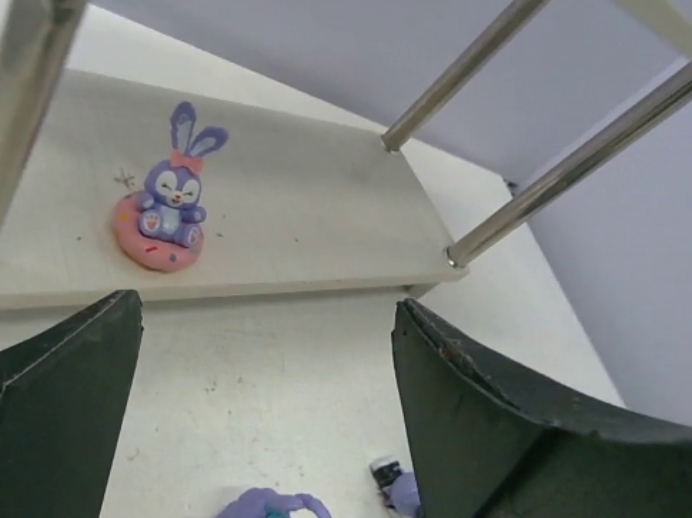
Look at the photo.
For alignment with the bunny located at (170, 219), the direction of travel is left.
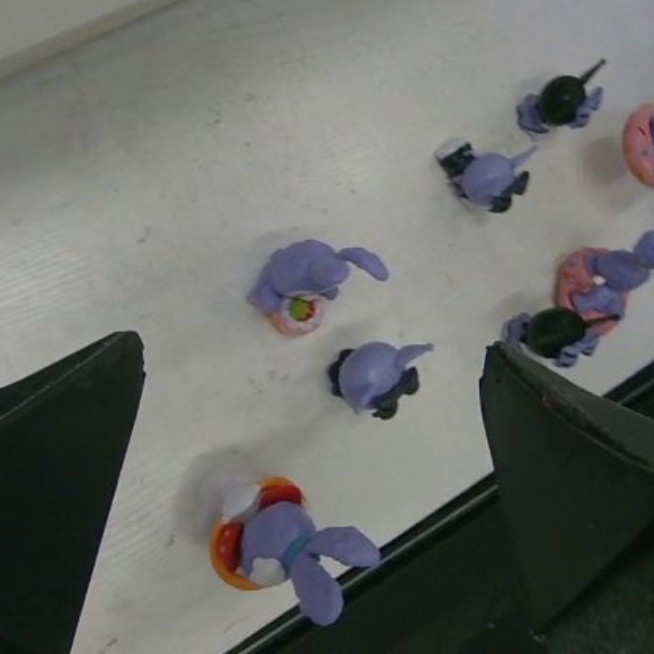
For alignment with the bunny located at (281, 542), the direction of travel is left.
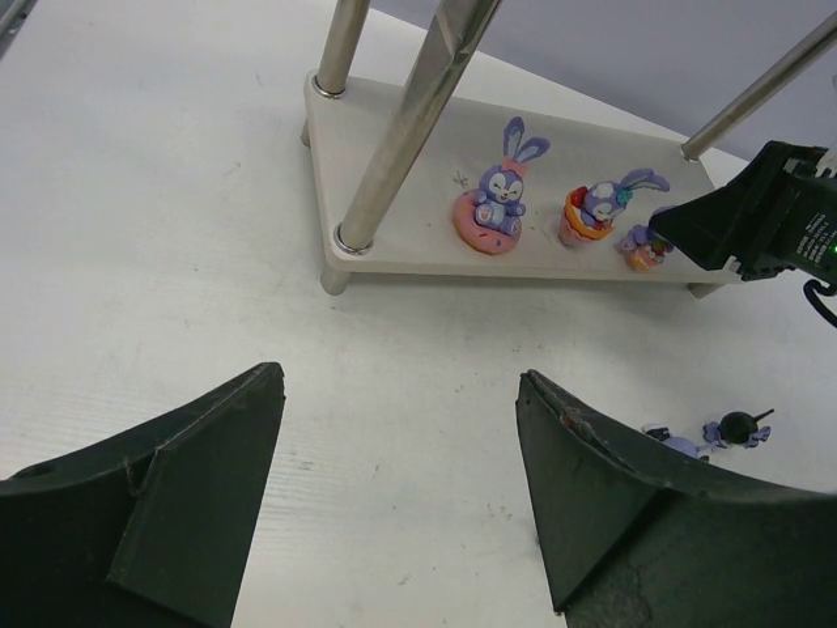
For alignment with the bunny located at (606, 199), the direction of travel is right.
